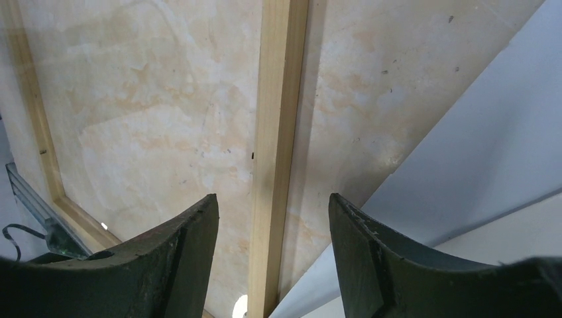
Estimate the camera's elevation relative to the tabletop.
129 mm
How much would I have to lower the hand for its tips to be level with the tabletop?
22 mm
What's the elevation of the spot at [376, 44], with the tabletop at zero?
0 mm
